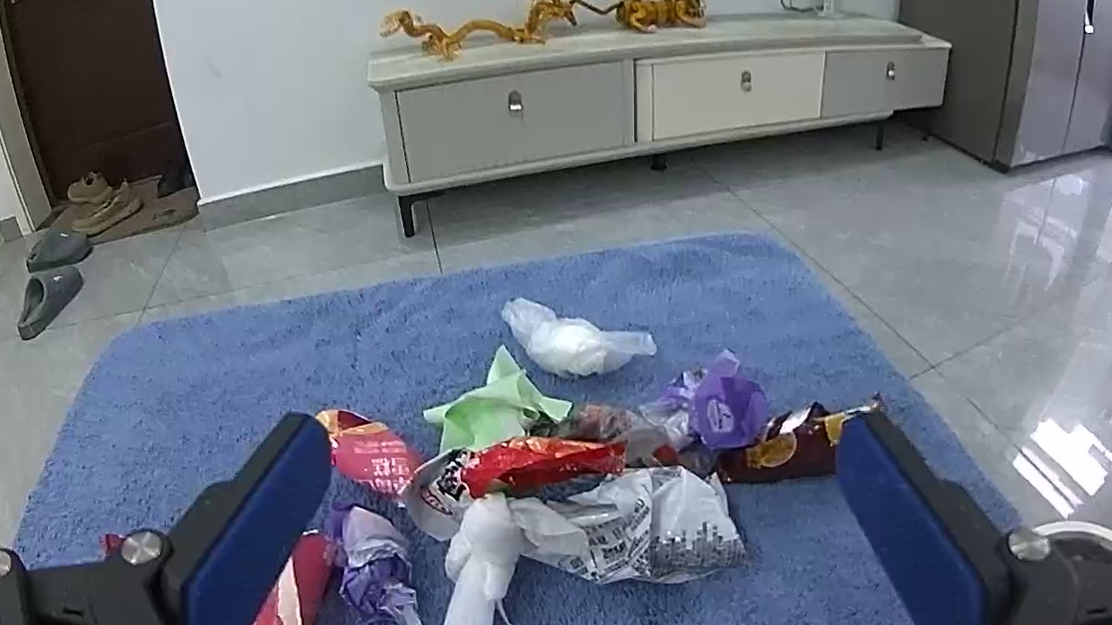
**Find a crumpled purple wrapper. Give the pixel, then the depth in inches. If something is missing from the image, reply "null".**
<375, 573>, 8.7 inches

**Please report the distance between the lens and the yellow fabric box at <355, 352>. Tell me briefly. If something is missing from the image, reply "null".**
null

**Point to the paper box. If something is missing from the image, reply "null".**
null

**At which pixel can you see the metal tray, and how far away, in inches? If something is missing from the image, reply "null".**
null

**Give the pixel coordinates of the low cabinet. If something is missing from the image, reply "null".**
<654, 96>

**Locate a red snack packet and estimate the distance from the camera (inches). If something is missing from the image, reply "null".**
<545, 461>, 9.8 inches

